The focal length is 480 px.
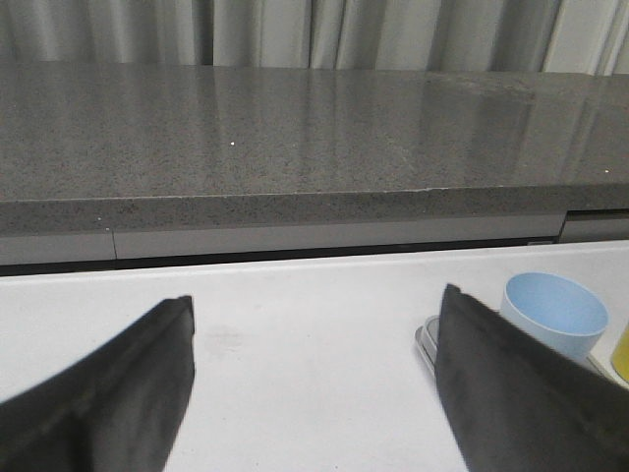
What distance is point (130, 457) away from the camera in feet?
0.267

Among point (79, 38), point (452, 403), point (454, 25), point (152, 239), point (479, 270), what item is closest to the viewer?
point (452, 403)

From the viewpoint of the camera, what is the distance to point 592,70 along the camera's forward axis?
1223 mm

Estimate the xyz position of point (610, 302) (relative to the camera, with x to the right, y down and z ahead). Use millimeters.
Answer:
(347, 103, 571)

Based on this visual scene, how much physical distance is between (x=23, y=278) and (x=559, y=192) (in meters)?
0.655

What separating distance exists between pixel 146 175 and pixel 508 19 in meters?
0.989

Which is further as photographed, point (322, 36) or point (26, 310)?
point (322, 36)

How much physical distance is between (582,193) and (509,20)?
705 mm

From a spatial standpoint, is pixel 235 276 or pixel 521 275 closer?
pixel 521 275

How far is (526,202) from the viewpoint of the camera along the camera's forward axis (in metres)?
0.627

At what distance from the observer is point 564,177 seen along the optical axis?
0.644 m

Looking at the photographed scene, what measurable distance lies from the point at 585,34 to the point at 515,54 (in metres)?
0.167

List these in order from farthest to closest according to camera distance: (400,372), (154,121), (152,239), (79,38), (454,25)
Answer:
(454,25), (79,38), (154,121), (152,239), (400,372)

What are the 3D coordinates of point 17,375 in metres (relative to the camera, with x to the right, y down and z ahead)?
(-0.263, 0.142, 0.428)

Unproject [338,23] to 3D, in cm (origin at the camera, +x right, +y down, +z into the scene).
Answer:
(5.2, -42.7, 108.3)

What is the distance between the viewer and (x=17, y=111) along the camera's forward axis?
0.736 m

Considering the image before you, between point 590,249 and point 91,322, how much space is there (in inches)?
25.04

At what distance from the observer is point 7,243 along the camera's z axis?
0.532 m

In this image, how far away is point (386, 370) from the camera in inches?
18.04

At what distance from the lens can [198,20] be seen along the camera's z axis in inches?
40.55

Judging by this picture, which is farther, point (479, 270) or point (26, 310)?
point (479, 270)

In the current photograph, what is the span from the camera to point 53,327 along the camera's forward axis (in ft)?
1.573

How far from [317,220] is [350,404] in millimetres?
225
